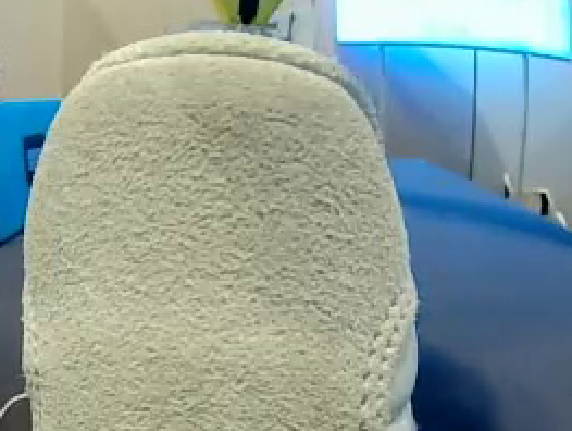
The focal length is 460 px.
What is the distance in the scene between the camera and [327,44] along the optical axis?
86.13 inches

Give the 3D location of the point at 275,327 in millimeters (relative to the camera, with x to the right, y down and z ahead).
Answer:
(-1, 15, 60)

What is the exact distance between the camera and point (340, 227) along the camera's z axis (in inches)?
2.54

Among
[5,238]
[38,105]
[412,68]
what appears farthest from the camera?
[412,68]

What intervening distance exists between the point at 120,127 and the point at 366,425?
0.182 feet

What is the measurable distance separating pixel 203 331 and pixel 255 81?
3.6cm

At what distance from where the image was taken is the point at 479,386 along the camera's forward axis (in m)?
0.191

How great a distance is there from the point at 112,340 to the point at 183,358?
1.1 cm

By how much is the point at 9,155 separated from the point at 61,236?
427mm

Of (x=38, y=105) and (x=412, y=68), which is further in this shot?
(x=412, y=68)

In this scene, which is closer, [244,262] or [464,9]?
[244,262]

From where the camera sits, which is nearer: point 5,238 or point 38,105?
point 5,238

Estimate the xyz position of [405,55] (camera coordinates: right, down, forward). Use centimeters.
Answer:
(59.2, -79.5, 212.1)

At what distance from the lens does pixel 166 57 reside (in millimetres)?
66

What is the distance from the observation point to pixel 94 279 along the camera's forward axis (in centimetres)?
6.1

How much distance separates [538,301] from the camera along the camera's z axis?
290 mm

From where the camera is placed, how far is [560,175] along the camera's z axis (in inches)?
82.71

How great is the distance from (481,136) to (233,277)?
2.328 meters

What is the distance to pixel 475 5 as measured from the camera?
166.8 centimetres

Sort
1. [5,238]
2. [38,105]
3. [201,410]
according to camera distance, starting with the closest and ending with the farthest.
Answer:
[201,410], [5,238], [38,105]

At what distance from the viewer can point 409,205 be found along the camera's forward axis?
1.860ft

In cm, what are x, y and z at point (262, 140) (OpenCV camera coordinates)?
(-0.3, -1.1, 6.4)
